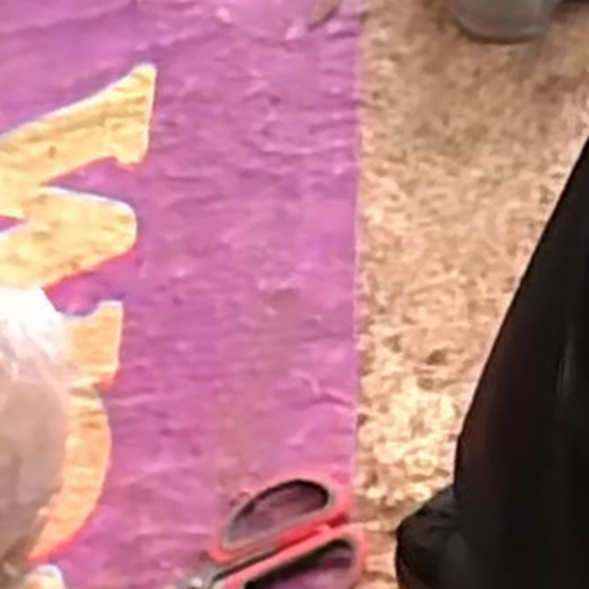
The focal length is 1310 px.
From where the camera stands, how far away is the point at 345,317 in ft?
3.091

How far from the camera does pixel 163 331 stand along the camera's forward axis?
97.2cm

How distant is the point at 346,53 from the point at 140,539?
43.5 centimetres

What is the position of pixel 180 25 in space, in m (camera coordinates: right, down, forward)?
(-0.096, -0.231, 1.135)

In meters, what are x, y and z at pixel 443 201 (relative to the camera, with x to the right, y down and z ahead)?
(0.112, -0.070, 0.985)

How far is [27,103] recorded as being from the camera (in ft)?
3.736

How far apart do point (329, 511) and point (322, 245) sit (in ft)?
0.701

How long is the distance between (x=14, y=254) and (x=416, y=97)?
13.31 inches

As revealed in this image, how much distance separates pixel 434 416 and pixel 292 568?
0.140 m

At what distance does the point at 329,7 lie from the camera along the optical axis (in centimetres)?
110.6

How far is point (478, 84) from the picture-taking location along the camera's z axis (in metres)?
1.036

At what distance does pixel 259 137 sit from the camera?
1.052 m

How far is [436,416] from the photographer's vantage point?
886mm

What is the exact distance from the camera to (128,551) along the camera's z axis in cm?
87.7

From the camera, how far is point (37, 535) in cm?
88.0

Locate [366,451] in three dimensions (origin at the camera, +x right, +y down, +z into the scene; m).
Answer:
(0.048, 0.105, 0.881)
